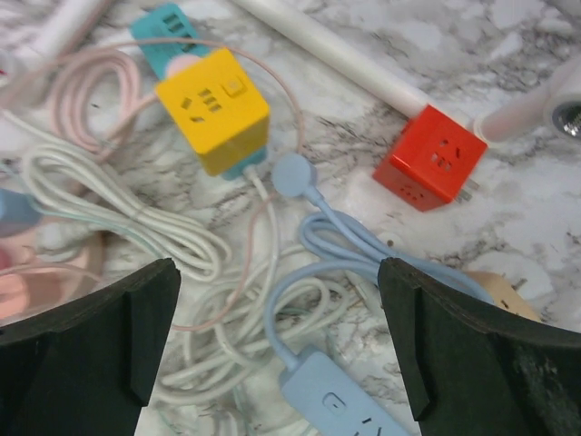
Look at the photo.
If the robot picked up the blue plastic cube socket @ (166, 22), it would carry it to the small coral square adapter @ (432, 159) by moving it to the right in the frame.
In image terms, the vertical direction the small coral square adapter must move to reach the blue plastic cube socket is up.
